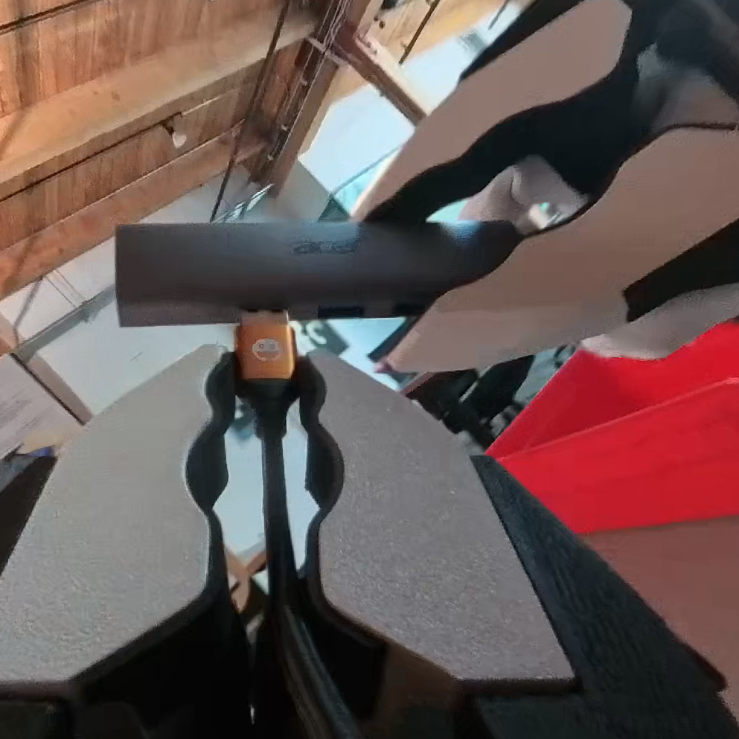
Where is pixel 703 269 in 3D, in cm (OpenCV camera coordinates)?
(6.5, -1.9, 13.8)

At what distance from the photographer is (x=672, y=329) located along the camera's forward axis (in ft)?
0.522

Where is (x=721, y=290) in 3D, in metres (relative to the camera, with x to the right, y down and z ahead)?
(0.077, -0.017, 0.154)

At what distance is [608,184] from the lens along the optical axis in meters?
0.150

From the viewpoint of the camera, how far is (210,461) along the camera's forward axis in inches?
3.73

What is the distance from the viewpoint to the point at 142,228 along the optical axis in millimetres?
137

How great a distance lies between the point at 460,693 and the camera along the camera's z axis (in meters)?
0.063

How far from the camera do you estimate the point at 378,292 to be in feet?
0.501

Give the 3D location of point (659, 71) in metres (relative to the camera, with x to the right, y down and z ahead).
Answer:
(0.071, -0.076, 0.176)

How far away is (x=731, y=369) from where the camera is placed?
623 mm

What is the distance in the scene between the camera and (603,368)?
713 millimetres

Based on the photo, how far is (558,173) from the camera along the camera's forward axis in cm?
18.5
